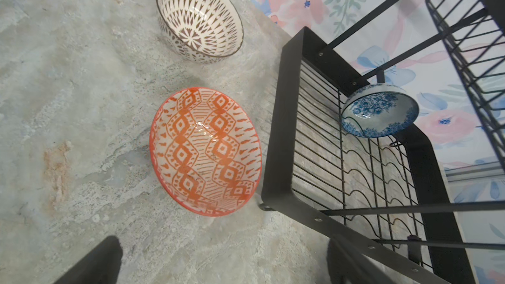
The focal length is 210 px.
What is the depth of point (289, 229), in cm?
28.5
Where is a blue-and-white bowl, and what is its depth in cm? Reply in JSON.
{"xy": [380, 110], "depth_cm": 42.9}
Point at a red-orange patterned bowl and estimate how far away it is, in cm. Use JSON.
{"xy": [205, 147], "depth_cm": 25.1}
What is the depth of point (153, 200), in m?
0.213
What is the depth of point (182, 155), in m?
0.235
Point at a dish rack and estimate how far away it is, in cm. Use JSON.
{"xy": [310, 184], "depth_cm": 33.7}
